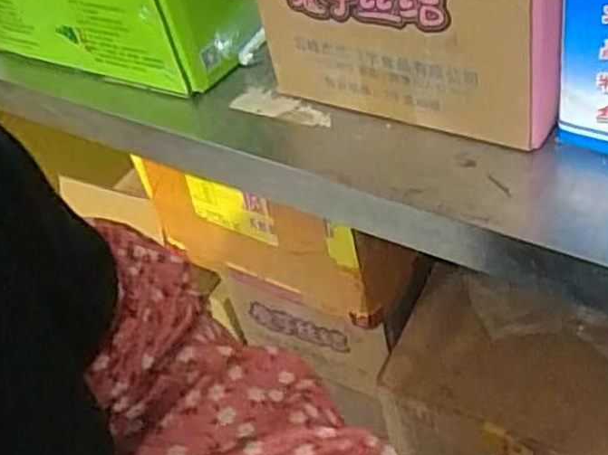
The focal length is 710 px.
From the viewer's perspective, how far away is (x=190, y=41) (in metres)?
0.593

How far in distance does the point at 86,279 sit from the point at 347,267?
13.03 inches

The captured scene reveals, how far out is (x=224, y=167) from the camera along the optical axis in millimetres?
580

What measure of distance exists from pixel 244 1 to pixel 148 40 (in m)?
0.086

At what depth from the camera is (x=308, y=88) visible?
1.868 ft

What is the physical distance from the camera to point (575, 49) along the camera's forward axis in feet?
1.377

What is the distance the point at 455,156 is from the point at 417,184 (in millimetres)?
41

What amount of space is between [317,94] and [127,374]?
0.897ft

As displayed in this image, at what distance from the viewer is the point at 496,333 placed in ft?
2.181

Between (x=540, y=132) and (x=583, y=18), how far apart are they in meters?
0.095

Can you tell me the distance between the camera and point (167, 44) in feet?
1.933

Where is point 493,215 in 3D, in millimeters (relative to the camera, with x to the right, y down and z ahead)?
(123, -8, 451)

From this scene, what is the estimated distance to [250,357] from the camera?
1.329 feet

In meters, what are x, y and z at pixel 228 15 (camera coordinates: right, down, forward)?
(-0.061, -0.181, 0.613)

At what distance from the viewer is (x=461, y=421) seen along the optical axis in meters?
0.691

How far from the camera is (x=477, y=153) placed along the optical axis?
0.495 metres

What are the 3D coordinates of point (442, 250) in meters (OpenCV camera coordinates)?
(0.096, 0.015, 0.481)

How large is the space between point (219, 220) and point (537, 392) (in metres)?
0.348
